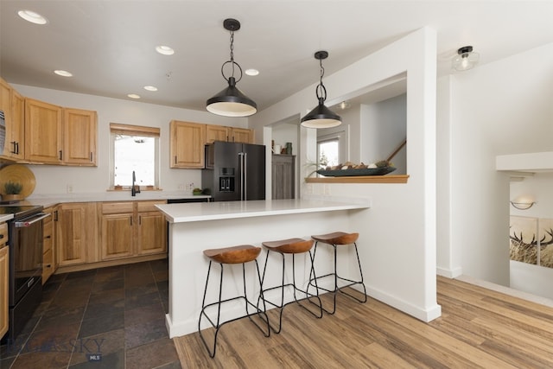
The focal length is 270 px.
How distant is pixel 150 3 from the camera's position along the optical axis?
1932mm

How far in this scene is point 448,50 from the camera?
2623mm

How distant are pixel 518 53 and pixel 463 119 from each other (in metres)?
0.78

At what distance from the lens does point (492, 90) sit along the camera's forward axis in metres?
3.01

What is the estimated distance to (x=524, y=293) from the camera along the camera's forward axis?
2.65 metres

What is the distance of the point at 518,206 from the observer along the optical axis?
5.60 meters

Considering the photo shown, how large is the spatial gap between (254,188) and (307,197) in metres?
1.17

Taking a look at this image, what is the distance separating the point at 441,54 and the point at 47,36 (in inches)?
148

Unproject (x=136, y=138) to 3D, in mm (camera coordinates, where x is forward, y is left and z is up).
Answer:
(4352, 2303, 751)

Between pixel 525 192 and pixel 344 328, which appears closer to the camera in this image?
pixel 344 328

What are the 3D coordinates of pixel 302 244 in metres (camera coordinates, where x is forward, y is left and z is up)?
(2.11, -0.21, -0.48)

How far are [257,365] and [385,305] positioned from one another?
1.42 metres

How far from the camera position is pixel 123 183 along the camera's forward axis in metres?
4.25

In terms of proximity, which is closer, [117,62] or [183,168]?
[117,62]

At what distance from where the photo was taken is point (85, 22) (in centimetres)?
215

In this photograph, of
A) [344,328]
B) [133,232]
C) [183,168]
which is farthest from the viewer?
[183,168]

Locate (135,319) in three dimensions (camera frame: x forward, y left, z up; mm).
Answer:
(2256, 1201, -1146)

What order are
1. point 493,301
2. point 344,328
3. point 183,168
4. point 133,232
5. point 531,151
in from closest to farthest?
point 344,328 → point 493,301 → point 531,151 → point 133,232 → point 183,168

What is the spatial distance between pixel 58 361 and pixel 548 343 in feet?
10.9

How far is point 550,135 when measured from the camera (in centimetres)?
280

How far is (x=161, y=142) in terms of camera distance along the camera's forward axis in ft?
14.7

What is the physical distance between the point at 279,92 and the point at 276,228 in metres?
2.16
